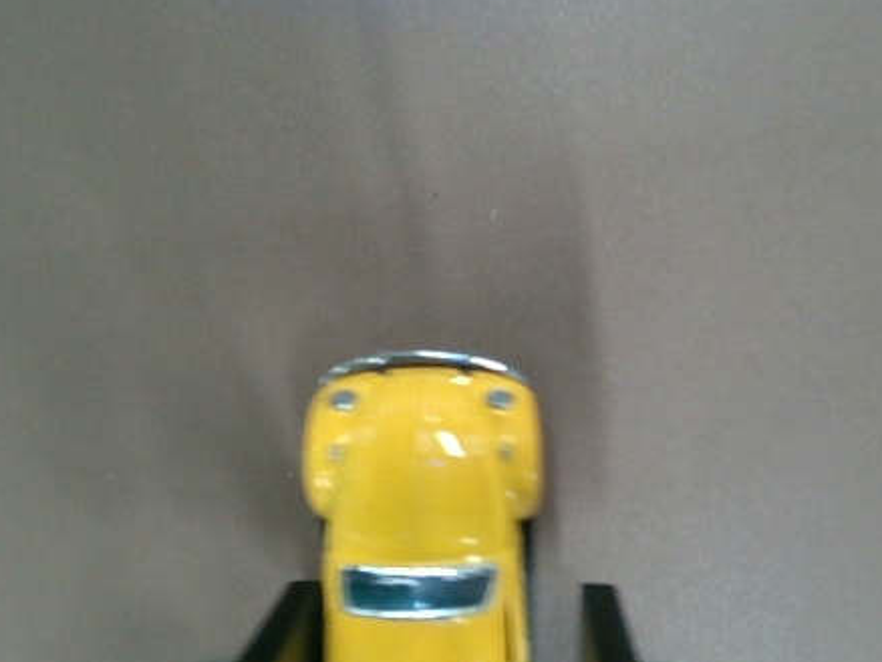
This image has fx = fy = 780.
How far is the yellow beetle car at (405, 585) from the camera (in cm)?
14.2
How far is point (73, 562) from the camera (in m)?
0.165
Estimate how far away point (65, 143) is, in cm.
15.4
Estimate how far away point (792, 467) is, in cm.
17.0
